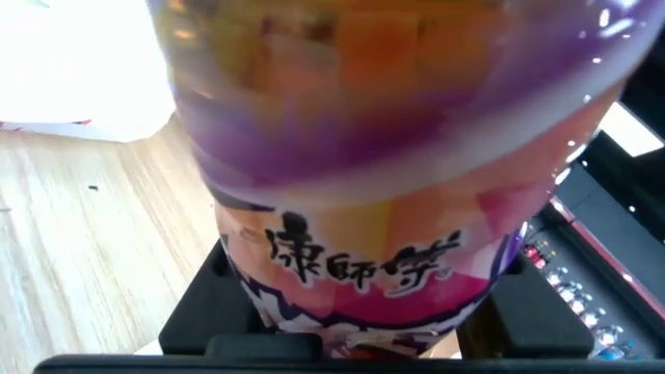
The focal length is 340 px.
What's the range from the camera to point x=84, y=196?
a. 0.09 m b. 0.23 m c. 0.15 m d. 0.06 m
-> b
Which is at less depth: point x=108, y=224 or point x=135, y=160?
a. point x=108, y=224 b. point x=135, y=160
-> a
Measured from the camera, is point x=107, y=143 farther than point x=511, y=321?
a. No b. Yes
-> b
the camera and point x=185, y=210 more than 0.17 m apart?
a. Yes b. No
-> a
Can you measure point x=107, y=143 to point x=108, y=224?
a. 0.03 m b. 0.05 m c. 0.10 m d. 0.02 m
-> c
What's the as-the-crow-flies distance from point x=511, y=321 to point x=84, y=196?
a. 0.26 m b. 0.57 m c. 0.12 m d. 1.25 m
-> a
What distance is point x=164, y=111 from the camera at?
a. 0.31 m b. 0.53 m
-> a
